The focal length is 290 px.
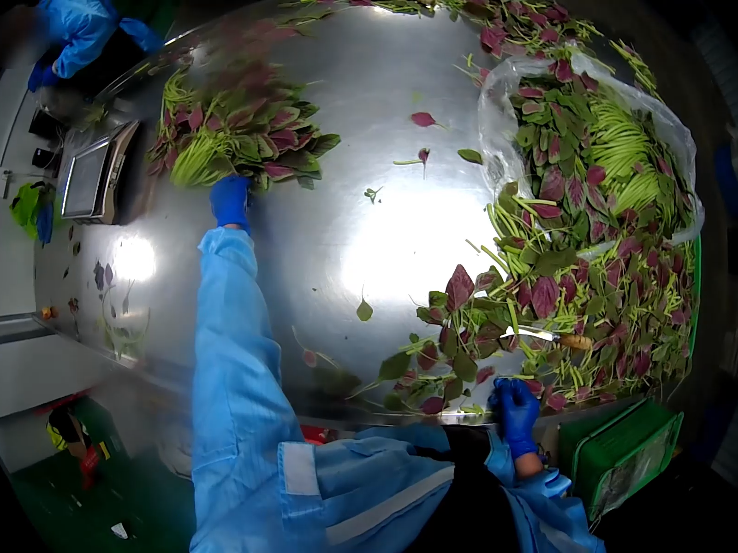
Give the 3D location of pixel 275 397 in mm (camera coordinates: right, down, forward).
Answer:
(-97, 127, 268)

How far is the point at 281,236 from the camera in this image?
527 mm

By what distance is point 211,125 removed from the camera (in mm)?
464

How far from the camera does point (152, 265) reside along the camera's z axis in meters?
0.581

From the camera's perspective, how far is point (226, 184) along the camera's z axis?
0.450 metres

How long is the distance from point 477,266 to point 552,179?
0.706 ft

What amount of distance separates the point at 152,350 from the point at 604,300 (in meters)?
1.086

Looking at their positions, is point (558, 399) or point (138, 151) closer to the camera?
point (558, 399)

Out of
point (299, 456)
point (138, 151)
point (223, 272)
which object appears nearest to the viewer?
point (299, 456)

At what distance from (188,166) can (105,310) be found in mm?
603

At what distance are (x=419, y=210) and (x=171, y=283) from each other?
592 millimetres

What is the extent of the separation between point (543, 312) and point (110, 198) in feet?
3.660

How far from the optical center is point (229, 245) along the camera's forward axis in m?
0.378

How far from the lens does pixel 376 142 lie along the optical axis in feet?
1.639

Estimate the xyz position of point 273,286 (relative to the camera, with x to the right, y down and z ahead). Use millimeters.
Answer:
(-185, 20, 532)

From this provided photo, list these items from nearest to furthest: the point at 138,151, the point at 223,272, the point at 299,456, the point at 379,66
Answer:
the point at 299,456 → the point at 223,272 → the point at 379,66 → the point at 138,151

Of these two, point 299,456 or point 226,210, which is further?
point 226,210

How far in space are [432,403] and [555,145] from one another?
0.526 metres

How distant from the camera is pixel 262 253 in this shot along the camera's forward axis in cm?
53.8

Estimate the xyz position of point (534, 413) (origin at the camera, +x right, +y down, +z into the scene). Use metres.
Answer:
(0.304, 0.252, 0.411)

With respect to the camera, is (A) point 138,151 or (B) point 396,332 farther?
(A) point 138,151

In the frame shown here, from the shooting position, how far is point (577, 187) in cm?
39.4

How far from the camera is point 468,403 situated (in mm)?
490
